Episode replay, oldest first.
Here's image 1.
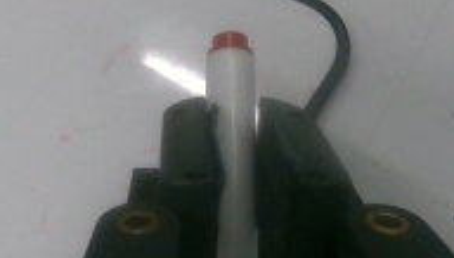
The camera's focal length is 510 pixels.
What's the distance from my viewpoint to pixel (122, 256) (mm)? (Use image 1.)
The camera is 66 mm from pixel (122, 256).
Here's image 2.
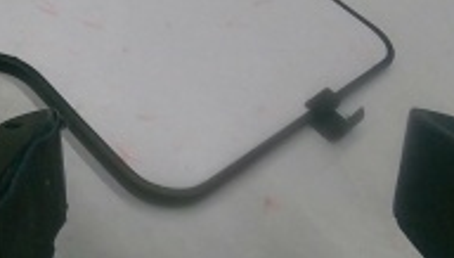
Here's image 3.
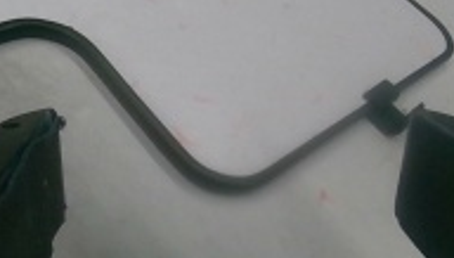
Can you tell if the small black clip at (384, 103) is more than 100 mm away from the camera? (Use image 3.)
yes
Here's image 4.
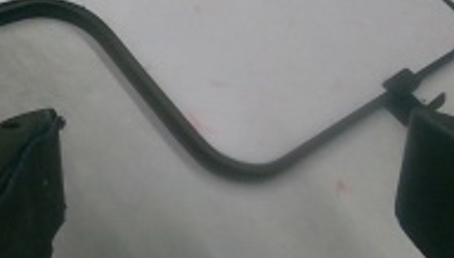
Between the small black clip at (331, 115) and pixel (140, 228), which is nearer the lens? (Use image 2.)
Pixel (140, 228) is in front.
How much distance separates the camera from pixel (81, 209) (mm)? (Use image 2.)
It's roughly 142 mm from the lens.
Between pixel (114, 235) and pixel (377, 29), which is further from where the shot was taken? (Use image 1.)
Farther: pixel (377, 29)
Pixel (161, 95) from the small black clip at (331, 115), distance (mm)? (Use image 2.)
My estimate is 67 mm.
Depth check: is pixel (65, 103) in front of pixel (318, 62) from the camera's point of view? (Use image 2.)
yes
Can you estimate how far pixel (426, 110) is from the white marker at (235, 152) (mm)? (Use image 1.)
Straight line: 61 mm.
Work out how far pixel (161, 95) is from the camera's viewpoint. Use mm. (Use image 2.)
About 176 mm from the camera.
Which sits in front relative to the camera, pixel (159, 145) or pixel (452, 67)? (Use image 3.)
Pixel (159, 145) is nearer.
